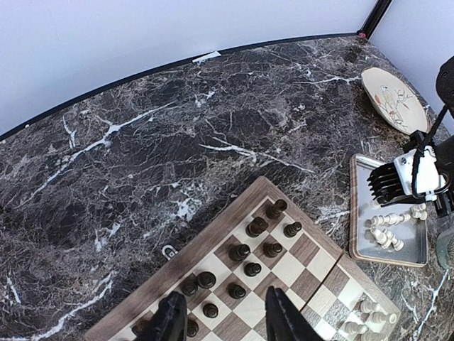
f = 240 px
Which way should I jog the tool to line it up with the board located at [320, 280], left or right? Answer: For the board located at [320, 280], it's right.
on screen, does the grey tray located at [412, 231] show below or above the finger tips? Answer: The grey tray located at [412, 231] appears above the finger tips in the camera image.
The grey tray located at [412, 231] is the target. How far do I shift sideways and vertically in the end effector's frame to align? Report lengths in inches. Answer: Go 12.7 in right and 5.3 in down.
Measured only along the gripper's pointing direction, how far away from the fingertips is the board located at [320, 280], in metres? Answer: That'd be 0.114 m.
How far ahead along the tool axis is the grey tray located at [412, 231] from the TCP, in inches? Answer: That'd be 7.4 in.
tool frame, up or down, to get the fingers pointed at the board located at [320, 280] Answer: Move down.
